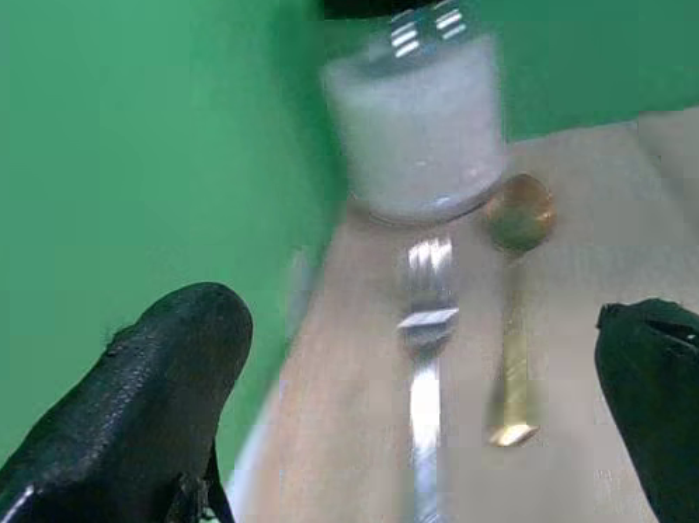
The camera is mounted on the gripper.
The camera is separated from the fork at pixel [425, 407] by 10.1 inches.
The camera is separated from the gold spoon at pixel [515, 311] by 11.4 inches.
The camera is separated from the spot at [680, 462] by 2.9 inches.
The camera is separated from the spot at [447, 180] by 13.9 inches.
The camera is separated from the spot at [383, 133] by 13.4 inches.
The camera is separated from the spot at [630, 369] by 3.3 inches.
